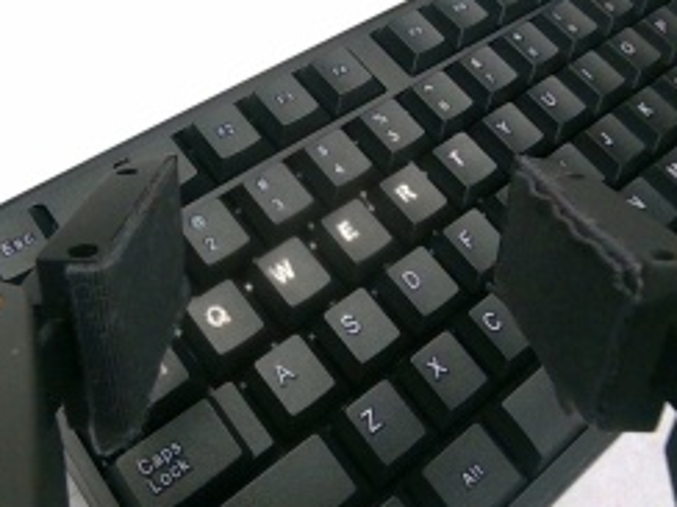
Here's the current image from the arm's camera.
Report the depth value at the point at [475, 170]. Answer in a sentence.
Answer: From the look of it, the point at [475, 170] is 6.2 inches from the camera.
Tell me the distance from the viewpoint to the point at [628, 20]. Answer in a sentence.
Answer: The point at [628, 20] is at a depth of 7.8 inches.
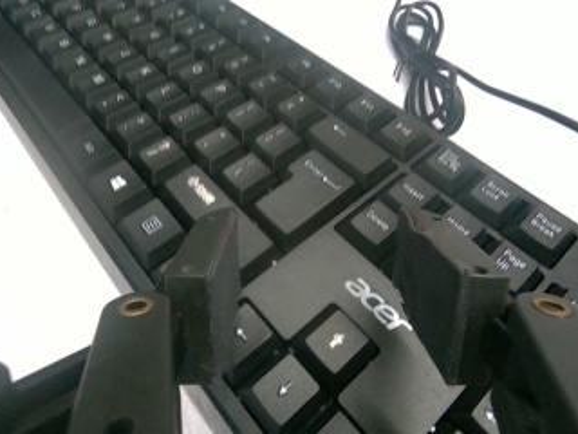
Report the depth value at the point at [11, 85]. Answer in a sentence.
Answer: From the look of it, the point at [11, 85] is 7.0 inches from the camera.
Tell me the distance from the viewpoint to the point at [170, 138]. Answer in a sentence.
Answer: The point at [170, 138] is at a depth of 6.0 inches.
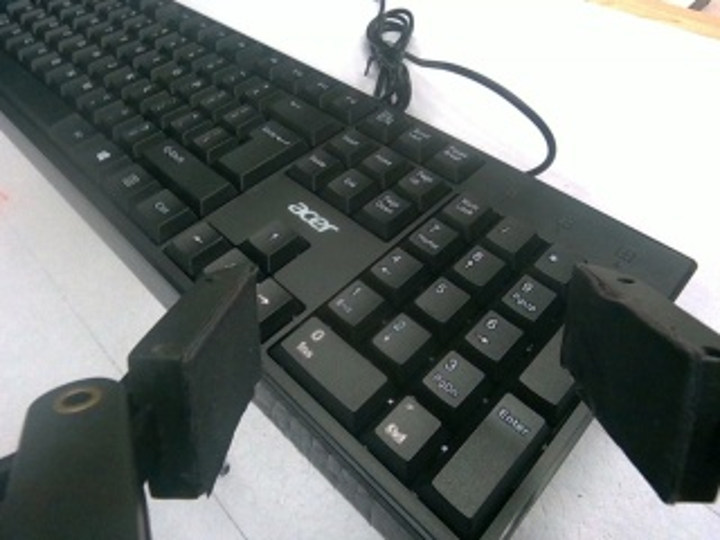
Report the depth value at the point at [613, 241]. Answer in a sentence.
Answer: From the look of it, the point at [613, 241] is 6.6 inches from the camera.
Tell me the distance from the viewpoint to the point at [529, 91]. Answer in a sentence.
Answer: The point at [529, 91] is at a depth of 10.8 inches.
